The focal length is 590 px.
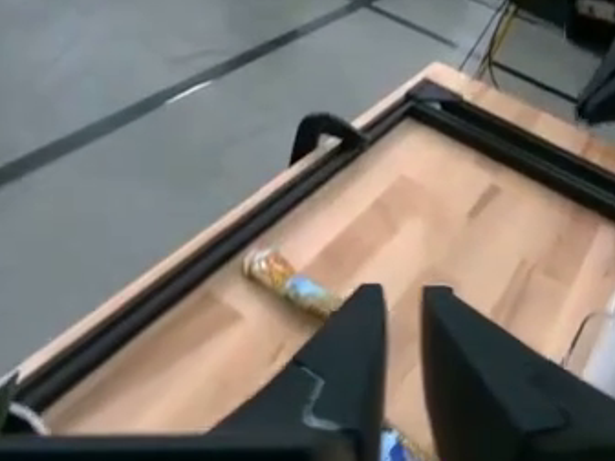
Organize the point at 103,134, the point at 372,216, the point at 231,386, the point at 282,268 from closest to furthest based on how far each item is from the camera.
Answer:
the point at 231,386
the point at 282,268
the point at 372,216
the point at 103,134

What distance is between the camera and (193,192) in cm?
186.8

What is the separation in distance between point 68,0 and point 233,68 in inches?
32.90

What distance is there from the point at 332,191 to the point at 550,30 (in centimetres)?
335.1

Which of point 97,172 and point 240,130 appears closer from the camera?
point 97,172

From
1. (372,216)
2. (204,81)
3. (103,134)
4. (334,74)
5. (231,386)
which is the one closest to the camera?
(231,386)

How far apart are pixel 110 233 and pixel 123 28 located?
4.061 feet

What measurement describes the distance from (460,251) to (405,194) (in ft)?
0.30

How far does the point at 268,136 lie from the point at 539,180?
153.2cm

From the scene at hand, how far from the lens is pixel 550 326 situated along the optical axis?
21.33 inches

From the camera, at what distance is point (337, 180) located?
0.65 meters

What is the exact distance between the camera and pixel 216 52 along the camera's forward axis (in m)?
2.52

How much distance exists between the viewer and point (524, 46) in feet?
10.45

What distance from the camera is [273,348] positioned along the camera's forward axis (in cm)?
47.9

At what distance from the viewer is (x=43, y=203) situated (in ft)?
5.71

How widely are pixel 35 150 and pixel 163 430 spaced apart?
1703 millimetres

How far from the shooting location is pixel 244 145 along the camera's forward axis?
208.5 cm

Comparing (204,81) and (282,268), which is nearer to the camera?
(282,268)

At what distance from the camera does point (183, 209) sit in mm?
1807

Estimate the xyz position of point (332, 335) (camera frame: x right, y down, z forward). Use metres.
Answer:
(0.004, 0.015, 0.083)

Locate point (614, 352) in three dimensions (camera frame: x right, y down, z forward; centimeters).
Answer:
(23.7, 9.4, 44.5)

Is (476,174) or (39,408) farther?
(476,174)

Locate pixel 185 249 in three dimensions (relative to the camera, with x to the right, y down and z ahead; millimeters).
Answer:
(-106, 16, 529)
